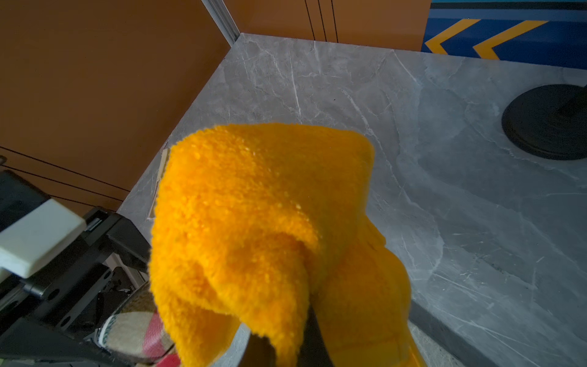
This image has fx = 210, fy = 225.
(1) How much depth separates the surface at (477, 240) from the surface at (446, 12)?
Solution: 0.082 m
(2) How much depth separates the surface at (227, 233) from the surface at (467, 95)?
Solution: 0.304 m
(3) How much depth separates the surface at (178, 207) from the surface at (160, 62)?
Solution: 0.543 m
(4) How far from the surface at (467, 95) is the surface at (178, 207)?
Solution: 0.494 m
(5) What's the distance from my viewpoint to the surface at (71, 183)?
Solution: 0.562 m
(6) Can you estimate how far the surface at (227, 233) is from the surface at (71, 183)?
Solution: 0.756 m
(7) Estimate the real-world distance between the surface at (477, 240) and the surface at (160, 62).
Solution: 0.828 m
